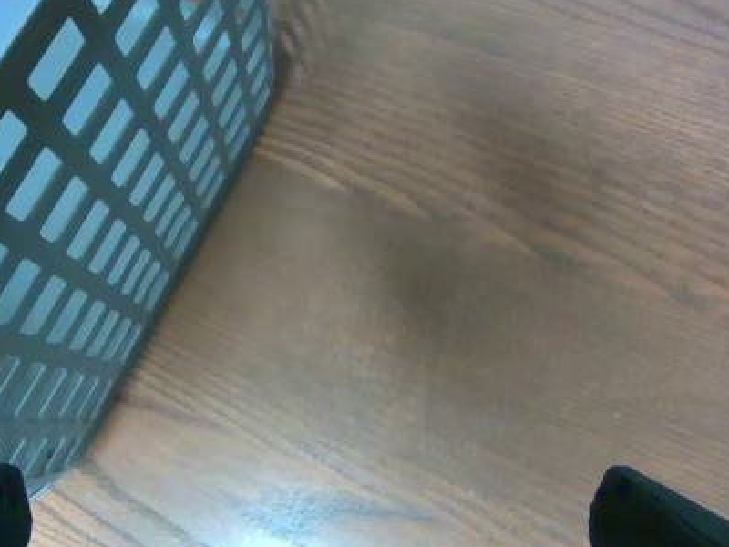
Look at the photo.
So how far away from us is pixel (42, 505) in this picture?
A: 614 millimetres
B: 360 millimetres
B
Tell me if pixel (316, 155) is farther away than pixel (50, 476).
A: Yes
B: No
A
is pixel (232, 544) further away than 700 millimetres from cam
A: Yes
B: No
B
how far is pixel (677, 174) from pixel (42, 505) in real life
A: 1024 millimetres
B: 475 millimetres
B
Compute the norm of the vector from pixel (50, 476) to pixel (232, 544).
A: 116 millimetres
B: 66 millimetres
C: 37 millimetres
A
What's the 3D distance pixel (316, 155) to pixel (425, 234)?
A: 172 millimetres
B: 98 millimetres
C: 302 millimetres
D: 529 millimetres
B
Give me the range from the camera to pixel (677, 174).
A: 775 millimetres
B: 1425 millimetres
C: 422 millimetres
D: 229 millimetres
C
